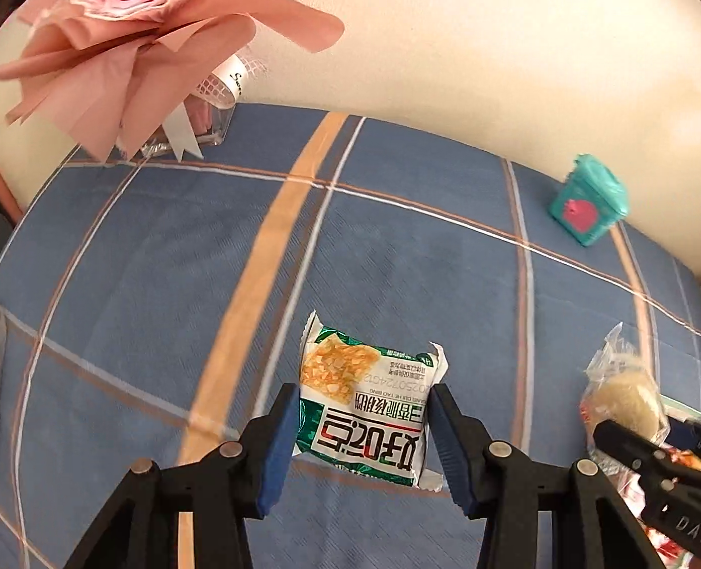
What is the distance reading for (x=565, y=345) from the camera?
0.756 ft

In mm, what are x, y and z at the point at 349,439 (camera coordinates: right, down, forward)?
(-1, 55, 102)

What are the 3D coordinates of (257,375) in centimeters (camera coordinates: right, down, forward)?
(-6.3, 6.0, 19.5)

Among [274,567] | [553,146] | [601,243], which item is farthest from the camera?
[553,146]

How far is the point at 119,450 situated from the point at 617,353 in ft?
1.083

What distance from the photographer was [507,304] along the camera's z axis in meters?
0.243

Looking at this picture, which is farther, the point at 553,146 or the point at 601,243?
the point at 553,146

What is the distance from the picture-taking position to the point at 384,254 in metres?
0.251

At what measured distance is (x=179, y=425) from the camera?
6.65 inches

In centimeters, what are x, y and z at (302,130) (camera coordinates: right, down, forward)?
(-5.6, -18.1, 32.8)

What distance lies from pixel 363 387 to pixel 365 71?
391mm

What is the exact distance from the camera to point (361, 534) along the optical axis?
0.491 feet

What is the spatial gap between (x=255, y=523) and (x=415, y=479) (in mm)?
126

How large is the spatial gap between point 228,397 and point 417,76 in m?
0.410

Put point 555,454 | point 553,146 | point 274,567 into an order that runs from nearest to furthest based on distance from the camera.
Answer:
point 274,567, point 555,454, point 553,146

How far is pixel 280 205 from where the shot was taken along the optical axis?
0.869 feet

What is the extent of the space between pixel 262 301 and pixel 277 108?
279 mm

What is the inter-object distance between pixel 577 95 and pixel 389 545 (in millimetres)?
530

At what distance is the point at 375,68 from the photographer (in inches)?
13.00

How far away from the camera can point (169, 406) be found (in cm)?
17.4

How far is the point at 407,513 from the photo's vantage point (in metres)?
0.159

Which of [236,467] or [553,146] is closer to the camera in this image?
[236,467]
